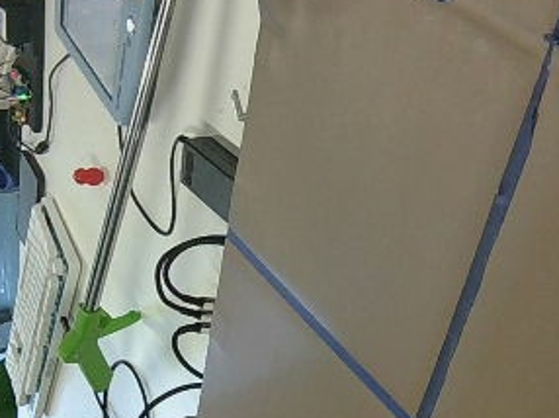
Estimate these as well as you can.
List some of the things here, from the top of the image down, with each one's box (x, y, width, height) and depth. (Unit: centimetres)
- black power adapter: [180, 135, 58, 86], 82.1 cm
- white keyboard: [6, 197, 74, 221], 125.6 cm
- black cable: [154, 234, 71, 84], 86.4 cm

